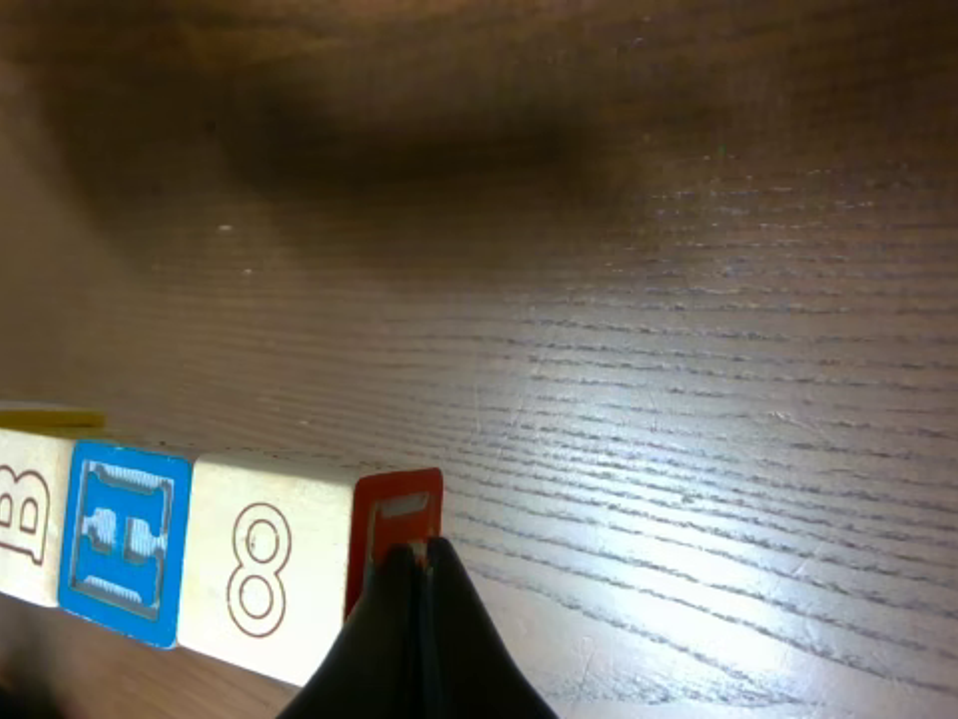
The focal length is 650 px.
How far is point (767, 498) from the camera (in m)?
0.16
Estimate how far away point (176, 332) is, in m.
0.26
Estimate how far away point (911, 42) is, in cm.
12.4
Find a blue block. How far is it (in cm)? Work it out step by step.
Location: (130, 482)
Endpoints: (114, 630), (133, 450)
Span in the image = √((133 - 114)² + (630 - 450)²) = 181 px
Real span ≈ 3.0 cm
Distance = focal length · real span / span in the image = 650 · 3.0 / 181 = 10.8 cm
